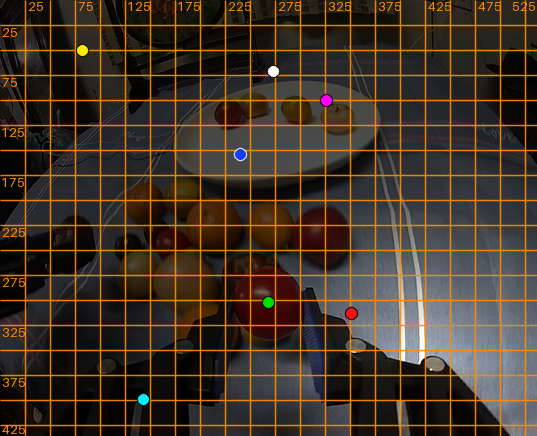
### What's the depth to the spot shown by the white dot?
roughly 54.9 cm

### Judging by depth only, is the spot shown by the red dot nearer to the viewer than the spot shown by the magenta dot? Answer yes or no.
yes

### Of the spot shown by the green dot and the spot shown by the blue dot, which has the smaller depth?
the spot shown by the green dot

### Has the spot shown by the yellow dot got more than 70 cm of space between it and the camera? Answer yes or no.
yes

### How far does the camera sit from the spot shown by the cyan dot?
roughly 4.9 cm

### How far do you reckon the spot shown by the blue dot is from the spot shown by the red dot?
roughly 22.4 cm

